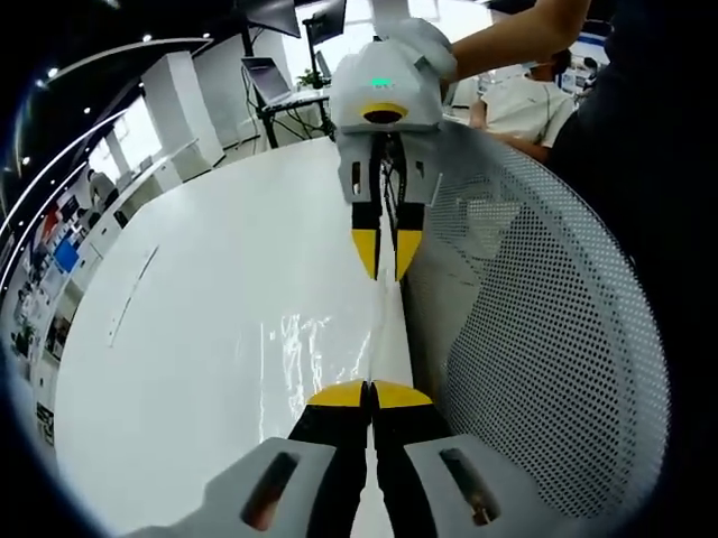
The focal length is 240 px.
The spot at pixel <439, 313> appears at a camera distance of 232 mm.
In the real scene, the spot at pixel <468, 184> and the spot at pixel <229, 334> are separated by 323 mm, point to point.
In camera coordinates, the spot at pixel <319, 84> has a depth of 1405 mm.
